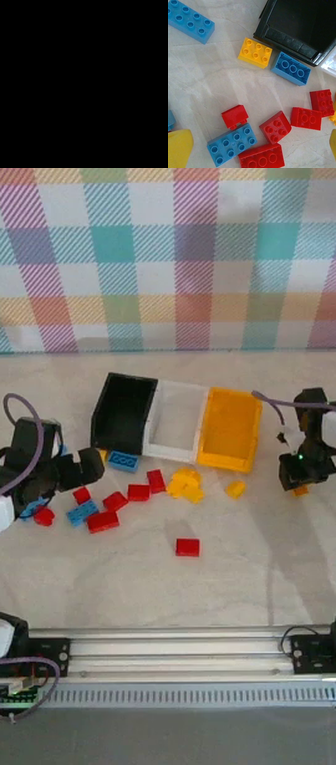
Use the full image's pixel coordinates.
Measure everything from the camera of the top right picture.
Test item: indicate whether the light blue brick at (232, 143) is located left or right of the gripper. left
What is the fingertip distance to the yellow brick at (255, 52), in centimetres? 14.7
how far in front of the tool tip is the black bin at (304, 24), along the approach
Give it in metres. 0.234
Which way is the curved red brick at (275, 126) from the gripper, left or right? right
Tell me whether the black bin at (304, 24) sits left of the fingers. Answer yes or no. no
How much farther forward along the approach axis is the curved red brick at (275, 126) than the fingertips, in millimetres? 94
